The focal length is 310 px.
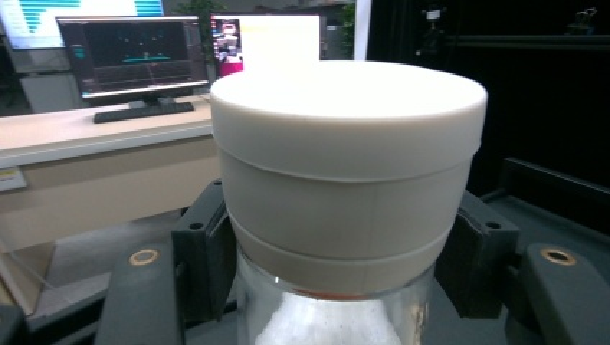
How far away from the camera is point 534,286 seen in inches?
2.44

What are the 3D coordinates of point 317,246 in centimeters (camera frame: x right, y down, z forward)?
(0.2, 1.4, 6.1)

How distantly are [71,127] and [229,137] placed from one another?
179.2 centimetres

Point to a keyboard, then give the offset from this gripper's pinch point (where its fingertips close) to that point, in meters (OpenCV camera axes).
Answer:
(144,111), offset (-0.856, -0.333, 1.526)

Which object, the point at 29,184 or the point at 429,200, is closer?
the point at 429,200

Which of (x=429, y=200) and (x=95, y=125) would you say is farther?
(x=95, y=125)

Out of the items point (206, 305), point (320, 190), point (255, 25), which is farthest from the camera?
point (255, 25)

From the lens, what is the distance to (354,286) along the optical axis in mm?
65

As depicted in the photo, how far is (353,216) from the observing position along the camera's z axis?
0.189ft

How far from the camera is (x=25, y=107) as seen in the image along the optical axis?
140.00 inches

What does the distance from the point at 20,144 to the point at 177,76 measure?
0.824m

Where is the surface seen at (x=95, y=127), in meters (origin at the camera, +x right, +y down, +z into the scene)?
(-0.974, -0.214, 1.442)

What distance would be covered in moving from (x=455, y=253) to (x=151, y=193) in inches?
60.53

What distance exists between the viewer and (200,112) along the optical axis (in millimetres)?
1562

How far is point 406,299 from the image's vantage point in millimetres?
72

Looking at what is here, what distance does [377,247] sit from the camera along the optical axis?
6.2cm

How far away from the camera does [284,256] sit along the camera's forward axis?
0.214 ft

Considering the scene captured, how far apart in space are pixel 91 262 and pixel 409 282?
228.1cm
